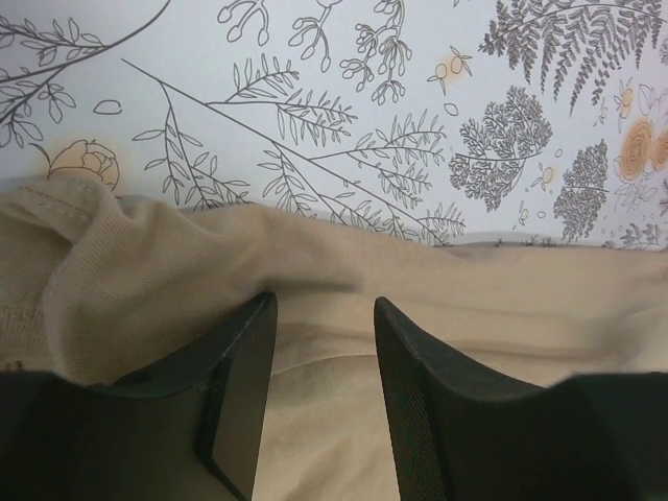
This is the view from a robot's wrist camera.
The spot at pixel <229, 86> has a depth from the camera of 5.0 inches.
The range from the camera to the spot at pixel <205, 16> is 4.6 inches.
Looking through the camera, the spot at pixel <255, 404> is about 4.4 inches away.
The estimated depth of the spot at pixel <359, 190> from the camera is 6.4 inches.
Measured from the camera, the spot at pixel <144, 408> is 1.8 inches away.
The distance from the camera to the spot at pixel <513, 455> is 1.7 inches.
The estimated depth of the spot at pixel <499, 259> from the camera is 8.5 inches.
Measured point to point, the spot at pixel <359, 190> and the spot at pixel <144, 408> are 5.1 inches apart.
